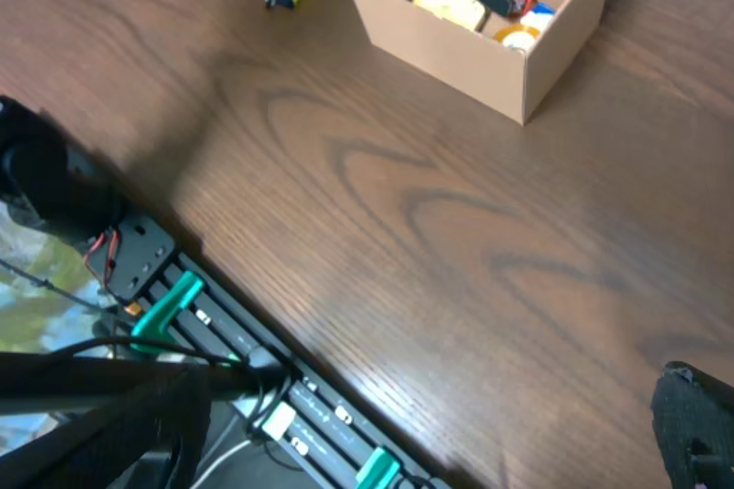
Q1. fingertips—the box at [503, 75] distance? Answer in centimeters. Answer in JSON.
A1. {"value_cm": 35.1}

